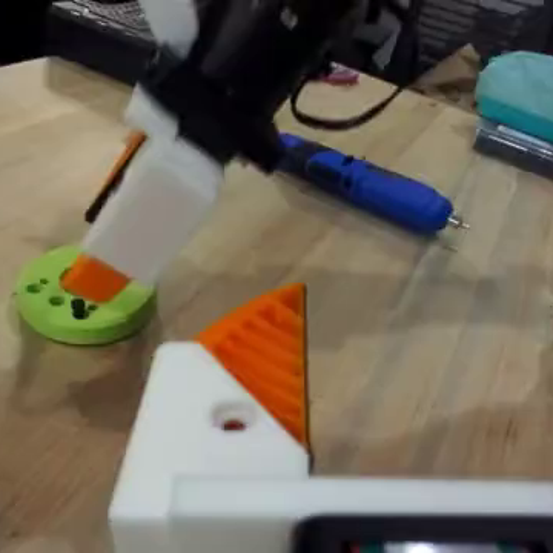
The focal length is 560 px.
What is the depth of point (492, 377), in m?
0.42
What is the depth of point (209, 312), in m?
0.41
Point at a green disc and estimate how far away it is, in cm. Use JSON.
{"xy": [97, 324], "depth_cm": 35.0}
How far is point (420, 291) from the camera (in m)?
0.49
